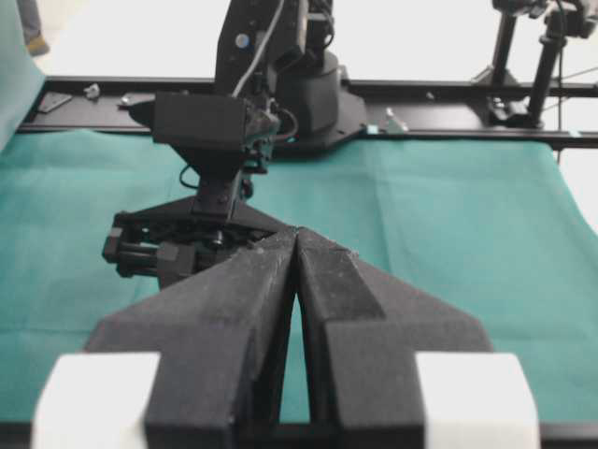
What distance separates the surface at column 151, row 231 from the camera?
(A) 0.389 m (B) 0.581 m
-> (A) 0.389 m
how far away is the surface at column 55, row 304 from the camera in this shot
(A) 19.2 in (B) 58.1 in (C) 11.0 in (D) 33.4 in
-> (A) 19.2 in
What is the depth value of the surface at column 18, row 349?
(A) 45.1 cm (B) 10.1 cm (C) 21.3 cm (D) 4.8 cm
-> (A) 45.1 cm
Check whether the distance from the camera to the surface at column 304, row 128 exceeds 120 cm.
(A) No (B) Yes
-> (A) No
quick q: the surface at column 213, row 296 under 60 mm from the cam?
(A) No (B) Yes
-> (A) No
